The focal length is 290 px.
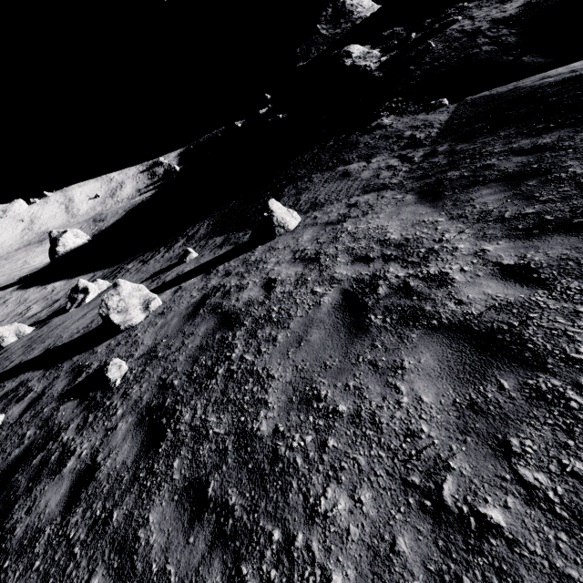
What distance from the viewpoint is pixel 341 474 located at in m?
2.35

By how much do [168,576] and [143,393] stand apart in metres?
2.87

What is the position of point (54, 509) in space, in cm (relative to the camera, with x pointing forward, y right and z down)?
(351, -285, 262)

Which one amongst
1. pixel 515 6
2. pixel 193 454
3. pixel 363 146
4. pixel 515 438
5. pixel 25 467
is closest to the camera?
pixel 515 438

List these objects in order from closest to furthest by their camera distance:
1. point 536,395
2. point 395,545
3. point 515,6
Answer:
point 395,545
point 536,395
point 515,6

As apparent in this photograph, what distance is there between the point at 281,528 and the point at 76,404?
5.04 meters

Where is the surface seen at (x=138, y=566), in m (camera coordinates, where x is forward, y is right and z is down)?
(2.50, -1.31, 2.35)

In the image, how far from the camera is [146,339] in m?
6.57

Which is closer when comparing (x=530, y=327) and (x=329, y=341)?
(x=530, y=327)

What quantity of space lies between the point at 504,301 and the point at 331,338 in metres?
1.92

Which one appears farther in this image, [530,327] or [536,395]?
[530,327]

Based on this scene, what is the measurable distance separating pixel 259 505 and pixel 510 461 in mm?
1924

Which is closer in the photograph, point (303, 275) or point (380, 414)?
point (380, 414)

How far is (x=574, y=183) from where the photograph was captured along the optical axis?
13.8ft

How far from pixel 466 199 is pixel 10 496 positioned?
866 centimetres

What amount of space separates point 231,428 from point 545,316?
10.9 ft

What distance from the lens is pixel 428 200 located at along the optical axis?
20.7 ft

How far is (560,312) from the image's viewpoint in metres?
2.67

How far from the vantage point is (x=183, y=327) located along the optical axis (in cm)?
616

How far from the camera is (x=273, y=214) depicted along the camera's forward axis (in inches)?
360

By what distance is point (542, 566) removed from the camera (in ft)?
5.07

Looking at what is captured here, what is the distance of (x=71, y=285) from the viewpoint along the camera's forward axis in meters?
24.2

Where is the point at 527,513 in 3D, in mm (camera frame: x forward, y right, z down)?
(1724, 1398, 1312)
